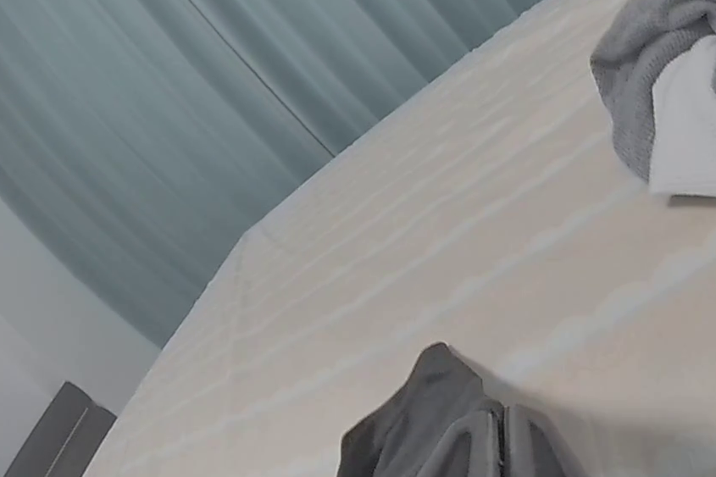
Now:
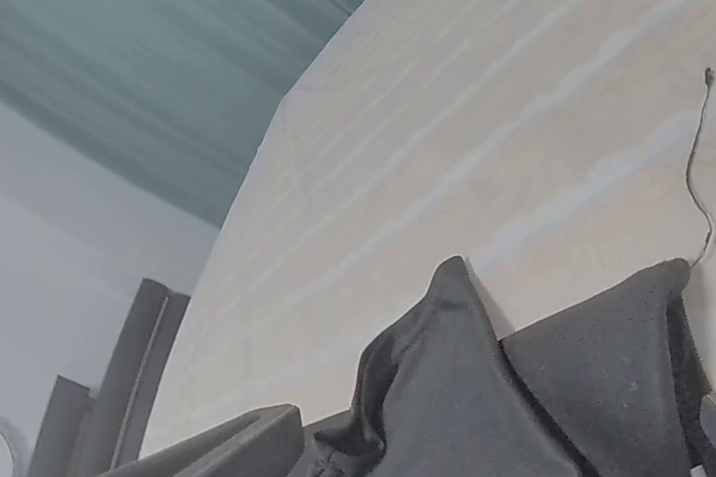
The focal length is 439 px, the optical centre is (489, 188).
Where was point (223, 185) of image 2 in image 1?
[171, 304]
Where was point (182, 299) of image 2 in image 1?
[105, 416]
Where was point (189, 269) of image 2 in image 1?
[119, 386]
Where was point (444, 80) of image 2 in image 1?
[437, 337]
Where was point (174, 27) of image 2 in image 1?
[153, 130]
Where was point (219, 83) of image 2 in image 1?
[186, 198]
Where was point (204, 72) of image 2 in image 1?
[173, 183]
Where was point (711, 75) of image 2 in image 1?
out of view
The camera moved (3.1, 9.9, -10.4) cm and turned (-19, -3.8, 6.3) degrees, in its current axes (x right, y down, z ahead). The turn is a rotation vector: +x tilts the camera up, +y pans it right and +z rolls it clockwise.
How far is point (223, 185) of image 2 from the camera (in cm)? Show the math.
Match in image 1: (171, 304)
Lens distortion: too large to triangulate
Depth ≈ 216.8 cm
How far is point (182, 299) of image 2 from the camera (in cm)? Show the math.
Match in image 1: (105, 416)
Lens distortion: too large to triangulate
Depth ≈ 198.5 cm
